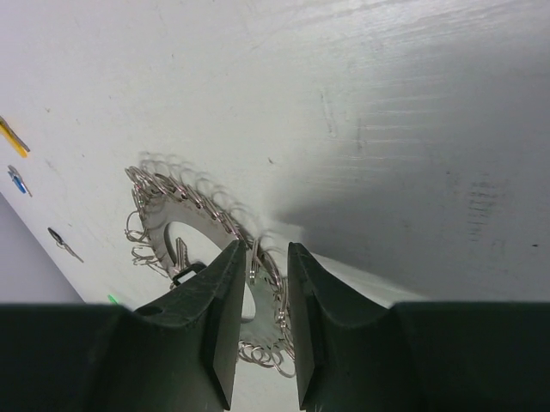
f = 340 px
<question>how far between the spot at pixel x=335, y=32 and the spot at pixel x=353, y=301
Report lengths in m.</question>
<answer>0.070</answer>
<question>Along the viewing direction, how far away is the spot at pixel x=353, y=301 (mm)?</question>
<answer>80</answer>
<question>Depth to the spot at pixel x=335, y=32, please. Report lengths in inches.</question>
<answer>3.6</answer>
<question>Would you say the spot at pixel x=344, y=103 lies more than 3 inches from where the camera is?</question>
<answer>yes</answer>
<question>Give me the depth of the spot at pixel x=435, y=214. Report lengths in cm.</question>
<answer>10.2</answer>
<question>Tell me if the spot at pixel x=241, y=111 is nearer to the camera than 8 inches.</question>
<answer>yes</answer>
